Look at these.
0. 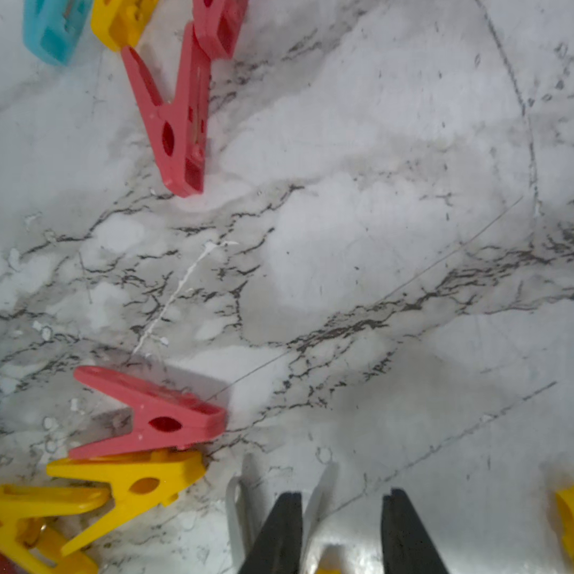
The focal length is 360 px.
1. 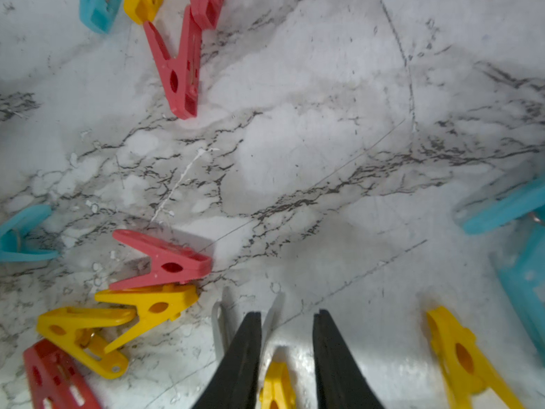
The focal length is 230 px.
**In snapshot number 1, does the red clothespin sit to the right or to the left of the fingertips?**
left

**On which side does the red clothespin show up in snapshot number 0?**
left

